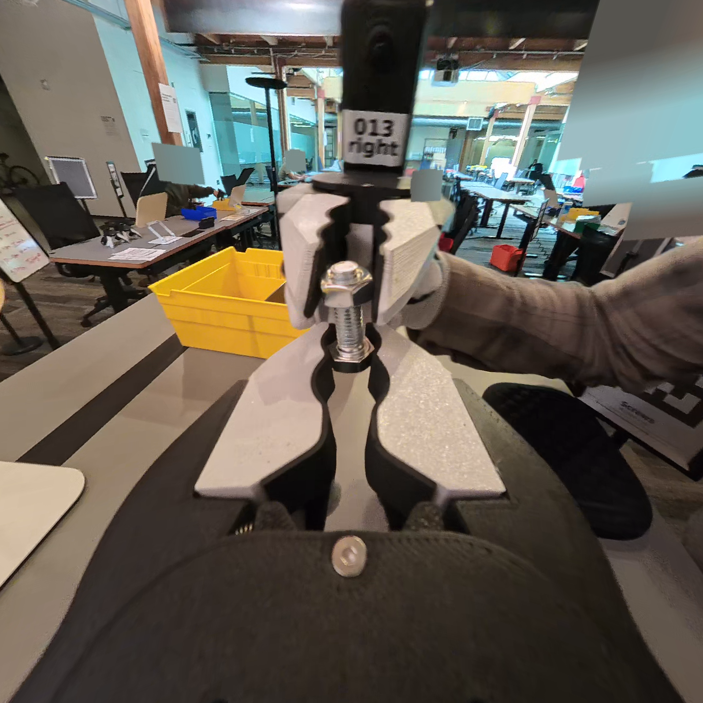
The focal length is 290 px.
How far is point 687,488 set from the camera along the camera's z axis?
137.6 centimetres

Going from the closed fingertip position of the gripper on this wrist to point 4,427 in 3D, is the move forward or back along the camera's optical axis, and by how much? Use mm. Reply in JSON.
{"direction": "forward", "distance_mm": 184}

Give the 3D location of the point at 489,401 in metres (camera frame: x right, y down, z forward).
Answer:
(0.170, 0.061, 0.364)

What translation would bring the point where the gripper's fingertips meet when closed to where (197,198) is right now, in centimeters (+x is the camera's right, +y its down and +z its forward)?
(-176.7, -174.8, 325.0)

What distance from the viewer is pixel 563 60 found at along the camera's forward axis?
4788mm

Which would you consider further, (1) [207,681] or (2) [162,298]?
(2) [162,298]

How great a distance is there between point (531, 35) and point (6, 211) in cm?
448.4

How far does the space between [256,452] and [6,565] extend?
0.31 meters

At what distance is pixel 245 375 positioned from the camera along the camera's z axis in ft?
1.36

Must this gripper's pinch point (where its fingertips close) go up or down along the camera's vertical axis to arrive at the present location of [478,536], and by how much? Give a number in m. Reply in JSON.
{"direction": "down", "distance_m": 0.045}

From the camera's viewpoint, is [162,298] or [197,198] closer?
[162,298]

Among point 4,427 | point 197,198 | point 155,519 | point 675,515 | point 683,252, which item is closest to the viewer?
point 155,519

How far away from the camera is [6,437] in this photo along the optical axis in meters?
0.32

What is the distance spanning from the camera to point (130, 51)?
493.2cm

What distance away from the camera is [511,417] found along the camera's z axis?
0.34 meters

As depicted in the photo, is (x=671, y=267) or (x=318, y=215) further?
(x=671, y=267)

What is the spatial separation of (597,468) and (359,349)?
1.055 ft

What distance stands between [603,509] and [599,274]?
2.47 meters

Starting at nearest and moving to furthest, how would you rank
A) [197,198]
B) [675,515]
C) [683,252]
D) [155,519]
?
[155,519]
[683,252]
[675,515]
[197,198]

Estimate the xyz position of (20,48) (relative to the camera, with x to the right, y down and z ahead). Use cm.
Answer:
(-516.4, -472.4, 460.4)

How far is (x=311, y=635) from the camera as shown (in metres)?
0.04

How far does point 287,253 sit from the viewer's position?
11.1cm

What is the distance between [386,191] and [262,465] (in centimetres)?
15.5

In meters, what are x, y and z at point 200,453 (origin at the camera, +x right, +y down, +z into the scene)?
(-0.036, 0.024, 0.071)

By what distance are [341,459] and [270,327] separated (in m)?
0.20

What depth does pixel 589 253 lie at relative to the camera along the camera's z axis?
2150mm

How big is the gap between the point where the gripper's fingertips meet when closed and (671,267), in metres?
0.29
